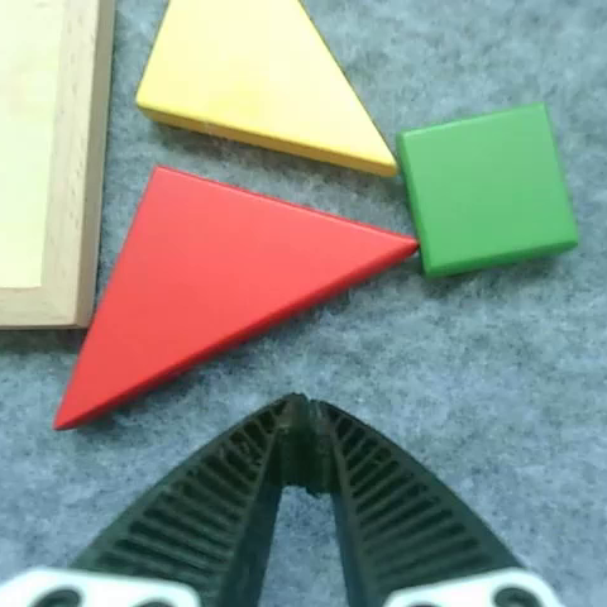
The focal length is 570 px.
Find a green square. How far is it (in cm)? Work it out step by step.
Pixel: (488, 199)
Opposite edges: (412, 207), (561, 175)
Span in pixels = sqrt((561 - 412)^2 + (207 - 175)^2) = 152 px
Physical span: about 3.4 cm
Distance = focal length * physical span / span in pixels = 570 * 3.4 / 152 = 12.8 cm
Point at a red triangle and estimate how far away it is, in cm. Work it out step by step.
Pixel: (219, 262)
Opposite edges: (153, 173), (239, 342)
Span in pixels = sqrt((239 - 153)^2 + (342 - 173)^2) = 190 px
Physical span: about 4.6 cm
Distance = focal length * physical span / span in pixels = 570 * 4.6 / 190 = 13.8 cm
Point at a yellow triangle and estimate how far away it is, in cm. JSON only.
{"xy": [244, 70], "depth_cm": 13.7}
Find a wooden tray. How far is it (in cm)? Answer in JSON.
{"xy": [19, 70], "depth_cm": 15.0}
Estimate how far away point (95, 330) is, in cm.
13.1
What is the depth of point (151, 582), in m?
0.07
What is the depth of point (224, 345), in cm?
12.9
